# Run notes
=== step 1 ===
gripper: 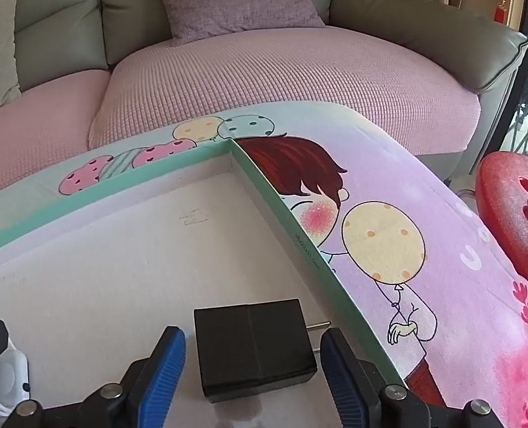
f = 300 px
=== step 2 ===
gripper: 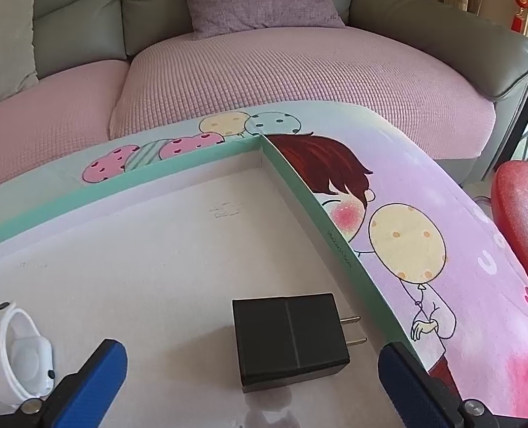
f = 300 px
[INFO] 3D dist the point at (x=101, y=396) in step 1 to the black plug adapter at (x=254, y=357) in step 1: 6.9 cm
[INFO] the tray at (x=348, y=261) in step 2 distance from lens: 16.4 cm
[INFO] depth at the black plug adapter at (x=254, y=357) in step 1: 11.8 cm
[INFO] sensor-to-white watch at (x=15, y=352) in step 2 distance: 12.7 cm
